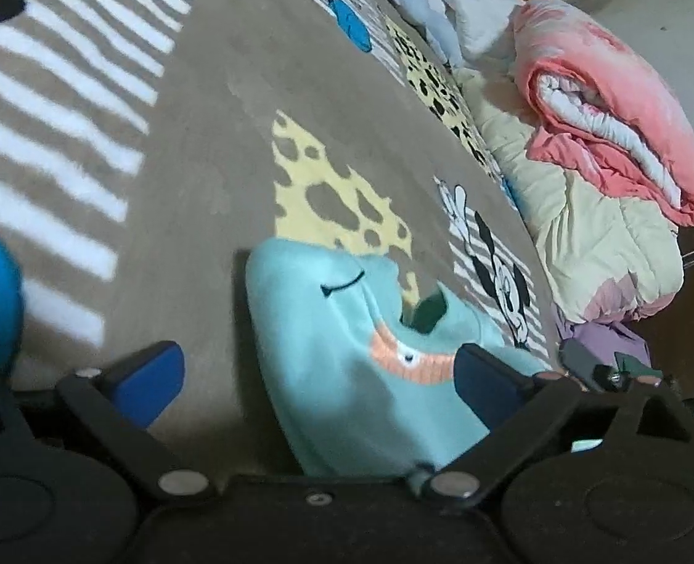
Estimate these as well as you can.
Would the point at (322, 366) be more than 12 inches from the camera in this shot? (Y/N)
N
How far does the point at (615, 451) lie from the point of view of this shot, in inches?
2.4 inches
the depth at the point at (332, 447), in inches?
5.9 inches
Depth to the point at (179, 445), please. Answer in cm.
13.4 centimeters
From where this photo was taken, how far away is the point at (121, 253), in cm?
14.4 centimeters
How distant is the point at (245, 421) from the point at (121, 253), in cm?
7.5 centimeters
